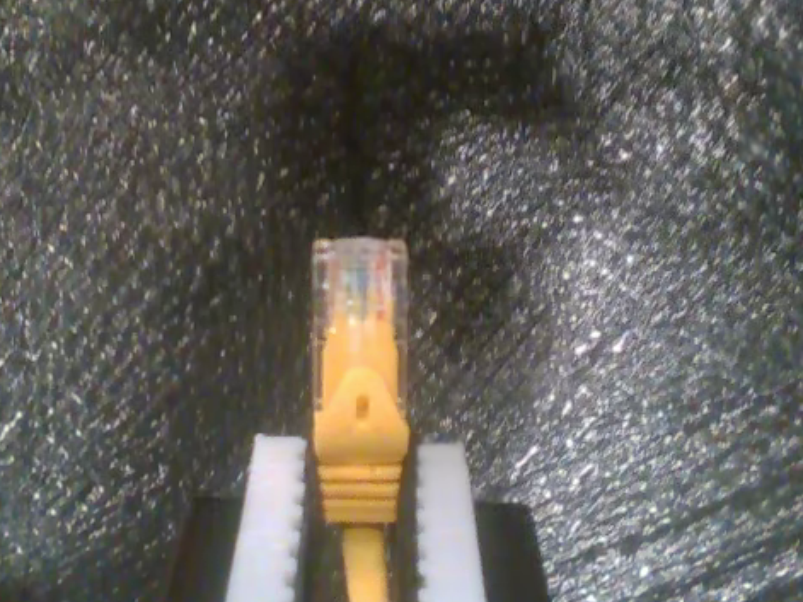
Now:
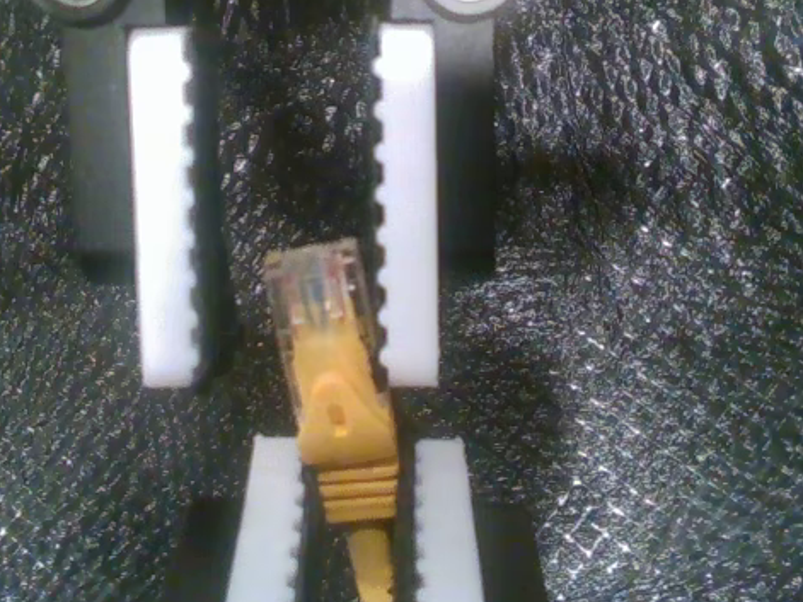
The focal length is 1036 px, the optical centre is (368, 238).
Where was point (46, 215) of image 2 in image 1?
out of view
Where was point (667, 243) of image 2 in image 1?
[781, 37]
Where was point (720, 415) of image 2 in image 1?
out of view
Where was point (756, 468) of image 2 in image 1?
out of view
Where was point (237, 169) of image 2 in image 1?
out of view
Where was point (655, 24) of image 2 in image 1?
out of view
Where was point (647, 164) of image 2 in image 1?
out of view
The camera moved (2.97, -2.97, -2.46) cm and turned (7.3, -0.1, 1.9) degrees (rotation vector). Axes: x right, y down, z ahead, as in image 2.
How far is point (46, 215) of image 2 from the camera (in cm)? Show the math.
Same point in image 1: out of view, so can't triangulate
Depth ≈ 42.2 cm
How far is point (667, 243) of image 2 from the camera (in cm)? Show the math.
Same point in image 1: (781, 37)
Lens distortion: small
With the camera's turn undone = (781, 37) rotated by (-7.3, 0.1, -1.9) degrees = (771, 158)
Parallax in x = 771 - 667 = 104 px
Pixels from centre = 771 - 368 = 403 px
Depth = (focal length × move right - pixels from centre × move ahead) / parallax = (1036 × 2.97 - 403 × (-2.46)) / 104 = (3076.92 - (-991.38)) / 104 = 4068.3 / 104 = 39.1 cm
